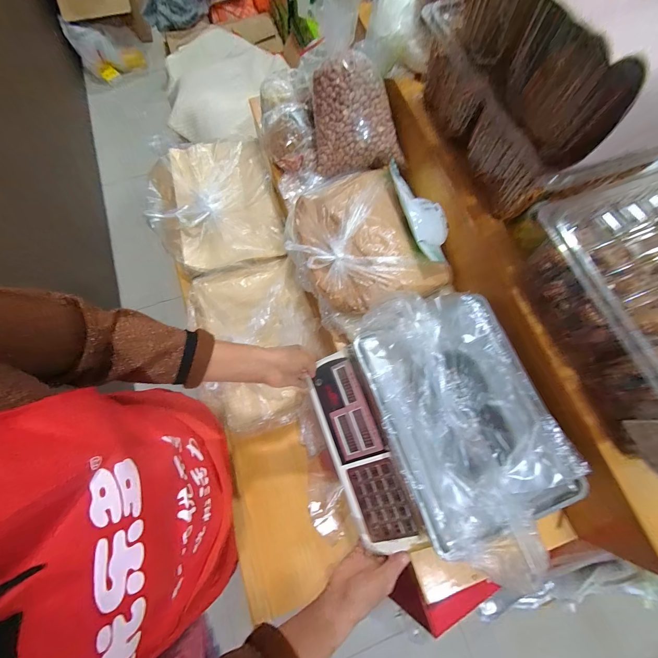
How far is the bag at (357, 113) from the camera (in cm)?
63.5
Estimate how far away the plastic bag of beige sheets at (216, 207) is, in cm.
79.2
